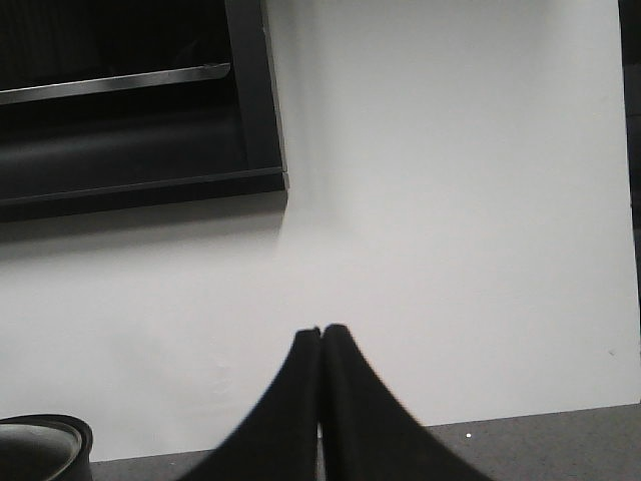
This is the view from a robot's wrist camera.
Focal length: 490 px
The scene depth at point (559, 119) is 58.0 cm.
The camera's distance to point (150, 363) comes out to 61.2 cm.
Out of point (151, 413) and point (151, 92), the one further from the camera is point (151, 413).
The real-world distance between point (540, 215) and point (278, 89) is approximately 34.7 cm.
Taking depth into account, point (303, 38) and point (151, 413) are 49.2 cm apart.
By my estimate, point (303, 38) is 56.7 cm from the camera.
Point (540, 215) is at a depth of 59.5 cm.
The real-world distance between point (559, 119) and point (150, 363) is approximately 57.3 cm.
